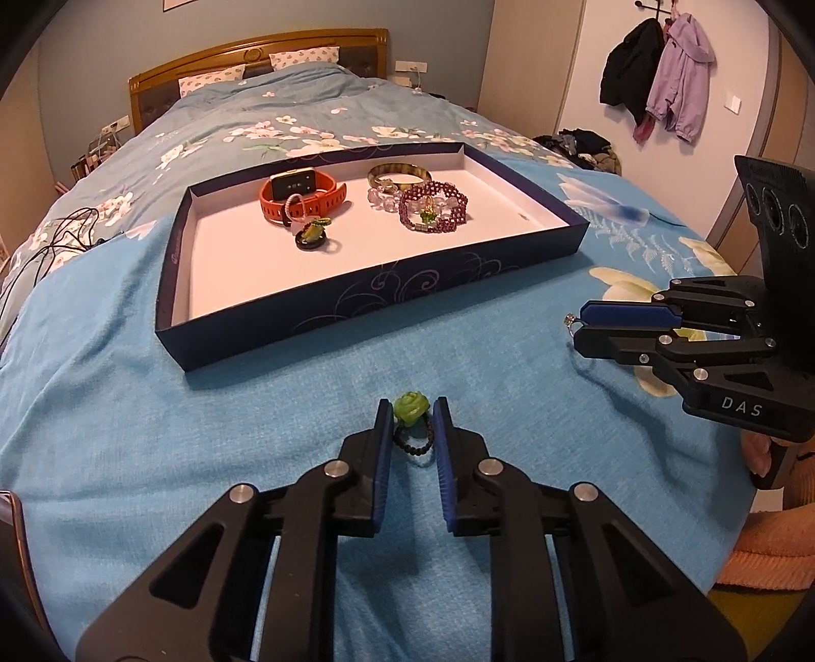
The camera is 12.7 cm above the bed.
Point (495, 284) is 0.0 cm above the bed.
